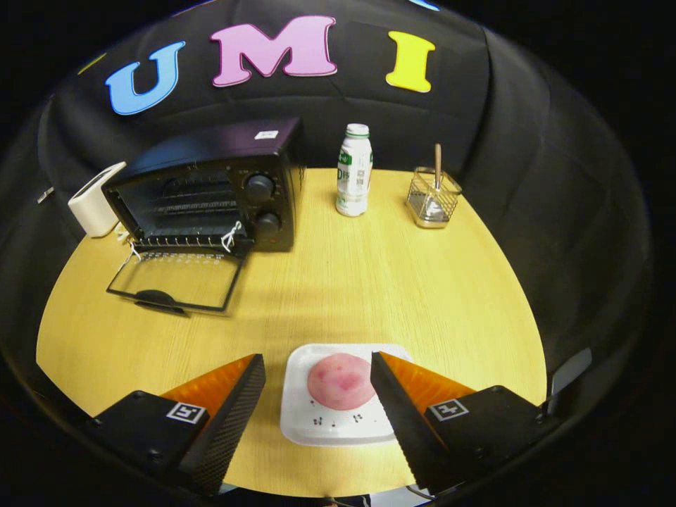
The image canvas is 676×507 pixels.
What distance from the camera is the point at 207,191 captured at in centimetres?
42.5

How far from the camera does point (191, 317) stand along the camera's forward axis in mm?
287

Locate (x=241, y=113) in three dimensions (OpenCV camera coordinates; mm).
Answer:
(-267, -469, 505)

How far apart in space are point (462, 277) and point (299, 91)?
0.667 meters

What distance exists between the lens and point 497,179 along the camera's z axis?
2.275 ft

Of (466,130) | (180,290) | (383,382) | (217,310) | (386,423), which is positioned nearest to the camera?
(383,382)

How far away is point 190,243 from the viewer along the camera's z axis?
0.337m

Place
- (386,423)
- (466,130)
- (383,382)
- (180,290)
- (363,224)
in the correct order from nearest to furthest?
(383,382), (386,423), (180,290), (363,224), (466,130)

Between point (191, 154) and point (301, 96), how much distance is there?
451mm

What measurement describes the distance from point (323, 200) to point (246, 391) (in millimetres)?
464

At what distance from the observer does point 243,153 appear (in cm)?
23.6

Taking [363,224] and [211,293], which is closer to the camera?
[211,293]

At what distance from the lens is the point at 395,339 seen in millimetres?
280

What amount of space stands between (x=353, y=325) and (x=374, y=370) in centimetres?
16.7

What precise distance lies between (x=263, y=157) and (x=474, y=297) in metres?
0.382

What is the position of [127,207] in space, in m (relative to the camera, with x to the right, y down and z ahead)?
(-0.384, -0.105, 0.283)

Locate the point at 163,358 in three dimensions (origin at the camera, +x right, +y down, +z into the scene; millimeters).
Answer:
(-254, 177, 232)

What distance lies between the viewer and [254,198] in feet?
0.887

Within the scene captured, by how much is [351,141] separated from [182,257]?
0.388 m

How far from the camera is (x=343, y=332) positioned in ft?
0.944

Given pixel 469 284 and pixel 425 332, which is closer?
pixel 425 332

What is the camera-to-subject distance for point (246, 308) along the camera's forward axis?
12.07 inches

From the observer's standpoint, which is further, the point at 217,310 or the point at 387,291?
the point at 387,291
